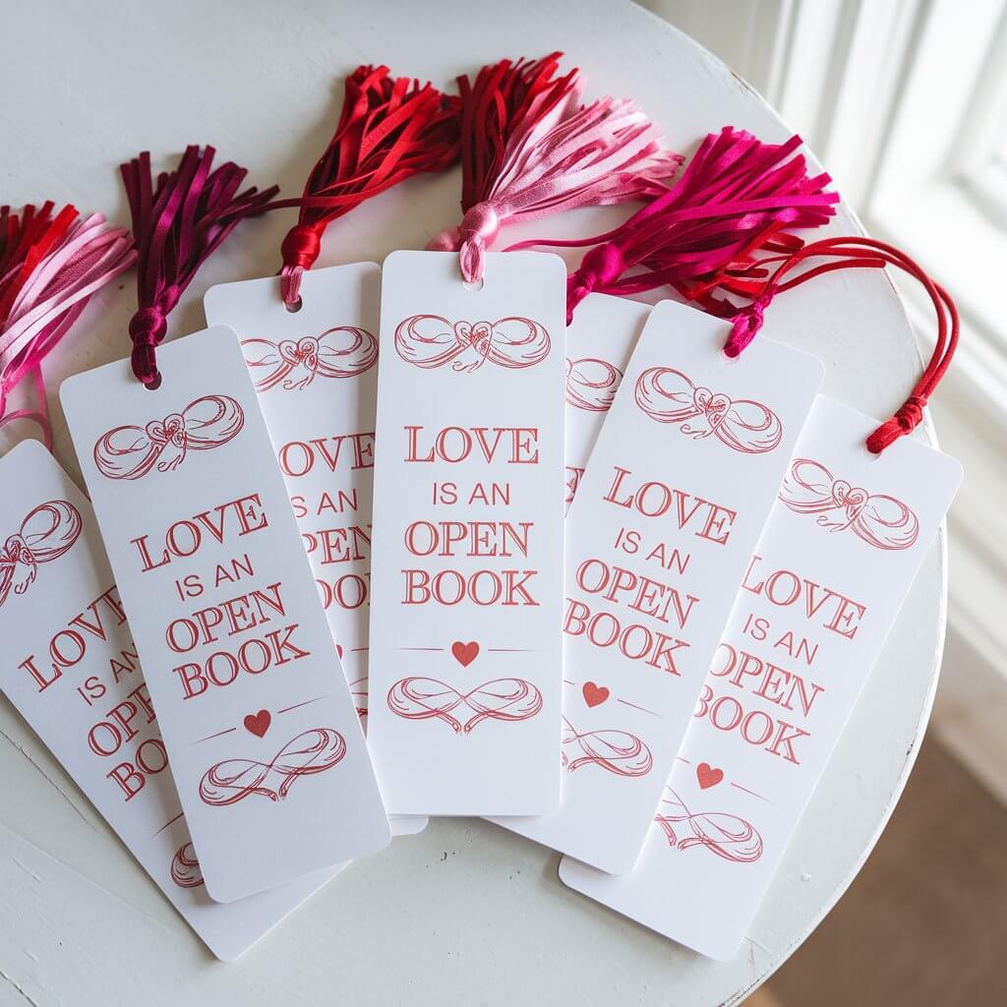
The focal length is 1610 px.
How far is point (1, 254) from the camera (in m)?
0.453
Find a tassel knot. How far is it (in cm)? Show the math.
Pixel: (298, 258)
Opposite edges: (285, 302), (308, 224)
Span in the image = √((308 - 285)² + (302 - 224)²) = 81 px
Actual span ≈ 2.2 cm
Distance = focal length · actual span / span in the image = 1610 · 2.2 / 81 = 43.7 cm
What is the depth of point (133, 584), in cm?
41.5
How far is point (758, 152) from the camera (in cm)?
45.0
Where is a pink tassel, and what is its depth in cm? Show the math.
Pixel: (707, 223)
Opposite edges: (568, 293), (825, 175)
Span in the image = √((825 - 568)² + (293 - 175)²) = 283 px
Actual span ≈ 7.8 cm
Distance = focal length · actual span / span in the image = 1610 · 7.8 / 283 = 44.4 cm
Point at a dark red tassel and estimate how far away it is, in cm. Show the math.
Pixel: (178, 237)
Opposite edges: (134, 372), (210, 148)
Span in the image = √((210 - 134)² + (372 - 148)²) = 237 px
Actual span ≈ 6.5 cm
Distance = focal length · actual span / span in the image = 1610 · 6.5 / 237 = 44.2 cm
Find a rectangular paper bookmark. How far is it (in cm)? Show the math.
Pixel: (661, 562)
Opposite edges: (580, 857), (725, 325)
Span in the image = √((725 - 580)² + (857 - 325)²) = 551 px
Actual span ≈ 14.3 cm
Distance = focal length · actual span / span in the image = 1610 · 14.3 / 551 = 41.8 cm
